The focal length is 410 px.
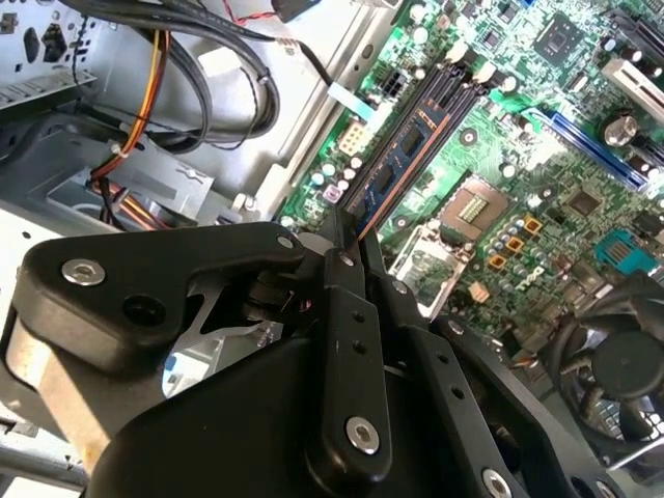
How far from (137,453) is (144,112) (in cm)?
20.0

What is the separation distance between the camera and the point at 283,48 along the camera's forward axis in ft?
0.764

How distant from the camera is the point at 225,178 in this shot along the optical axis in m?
0.302

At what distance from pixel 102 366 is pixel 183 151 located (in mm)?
221

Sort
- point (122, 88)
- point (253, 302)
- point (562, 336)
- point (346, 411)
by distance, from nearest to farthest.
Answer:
point (346, 411) → point (253, 302) → point (122, 88) → point (562, 336)

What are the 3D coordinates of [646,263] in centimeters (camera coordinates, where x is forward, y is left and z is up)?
(28.4, -22.1, -1.0)

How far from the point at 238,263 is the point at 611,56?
27.5 centimetres

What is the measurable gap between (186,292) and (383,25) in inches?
9.11

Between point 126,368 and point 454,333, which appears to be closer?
point 126,368

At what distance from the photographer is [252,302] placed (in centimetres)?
10.6

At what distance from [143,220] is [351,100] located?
0.164m

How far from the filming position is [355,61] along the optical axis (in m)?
0.258

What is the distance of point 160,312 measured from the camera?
0.230 feet

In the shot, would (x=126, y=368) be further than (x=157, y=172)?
No

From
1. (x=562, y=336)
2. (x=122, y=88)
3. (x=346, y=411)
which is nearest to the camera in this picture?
(x=346, y=411)

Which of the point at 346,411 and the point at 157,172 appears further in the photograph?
the point at 157,172

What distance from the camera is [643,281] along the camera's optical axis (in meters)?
0.261

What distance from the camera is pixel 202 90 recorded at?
0.236 metres

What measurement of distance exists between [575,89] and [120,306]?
288 mm

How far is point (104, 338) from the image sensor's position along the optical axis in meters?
0.062

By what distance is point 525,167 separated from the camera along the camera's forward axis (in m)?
0.285

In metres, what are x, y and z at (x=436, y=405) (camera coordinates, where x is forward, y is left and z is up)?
(0.076, -0.020, -0.029)

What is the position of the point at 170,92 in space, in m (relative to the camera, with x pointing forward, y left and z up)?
(0.268, 0.105, 0.102)
